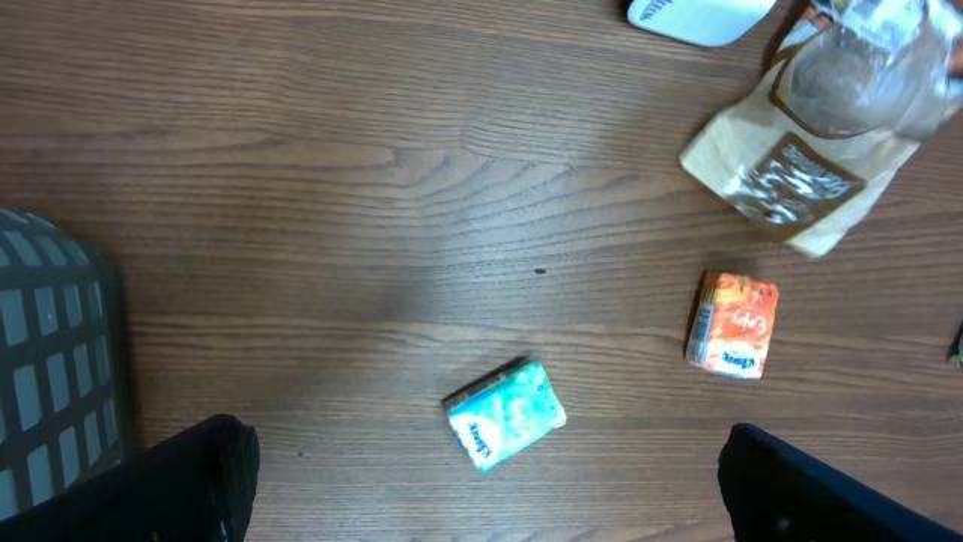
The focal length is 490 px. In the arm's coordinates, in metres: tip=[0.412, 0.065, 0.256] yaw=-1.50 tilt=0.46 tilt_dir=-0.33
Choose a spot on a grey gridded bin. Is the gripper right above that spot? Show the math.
Grey gridded bin: at (65, 401)
Spot straight below the gripper: (415, 304)
Offset right in the picture: about -0.171 m
Offset up in the picture: about -0.035 m
Picture right, in the arm's axes = (cos(yaw), sin(yaw)) = (cos(-1.50), sin(-1.50)) = (0.071, -0.997)
Picture up, in the arm's axes = (-sin(yaw), cos(yaw)) = (0.997, 0.071)
Move = offset right * picture right + offset up * picture up = -0.171 * (0.071, -0.997) + (-0.035) * (0.997, 0.071) = (-0.047, 0.168) m
Goal = tip + move = (0.412, 0.065) + (-0.047, 0.168) = (0.365, 0.233) m
Distance to move = sqrt((-0.047)^2 + 0.168^2) = 0.174 m
Lined up (within 0.02 m)? 0.174 >= 0.02, so no
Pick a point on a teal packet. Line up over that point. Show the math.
Teal packet: at (506, 411)
Spot straight below the gripper: (415, 304)
Offset right in the picture: about 0.062 m
Offset up in the picture: about -0.073 m
Picture right, in the arm's axes = (cos(yaw), sin(yaw)) = (cos(-1.50), sin(-1.50)) = (0.071, -0.997)
Picture up, in the arm's axes = (-sin(yaw), cos(yaw)) = (0.997, 0.071)
Move = offset right * picture right + offset up * picture up = 0.062 * (0.071, -0.997) + (-0.073) * (0.997, 0.071) = (-0.068, -0.067) m
Goal = tip + move = (0.412, 0.065) + (-0.068, -0.067) = (0.344, -0.002) m
Distance to move = sqrt((-0.068)^2 + (-0.067)^2) = 0.095 m
Lined up to begin with (within 0.02 m)? 0.095 >= 0.02, so no
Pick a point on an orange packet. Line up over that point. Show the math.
Orange packet: at (727, 348)
Spot straight below the gripper: (415, 304)
Offset right in the picture: about 0.233 m
Offset up in the picture: about -0.032 m
Picture right, in the arm's axes = (cos(yaw), sin(yaw)) = (cos(-1.50), sin(-1.50)) = (0.071, -0.997)
Picture up, in the arm's axes = (-sin(yaw), cos(yaw)) = (0.997, 0.071)
Move = offset right * picture right + offset up * picture up = 0.233 * (0.071, -0.997) + (-0.032) * (0.997, 0.071) = (-0.015, -0.235) m
Goal = tip + move = (0.412, 0.065) + (-0.015, -0.235) = (0.397, -0.170) m
Distance to move = sqrt((-0.015)^2 + (-0.235)^2) = 0.235 m
Lined up to begin with (within 0.02 m)? 0.235 >= 0.02, so no
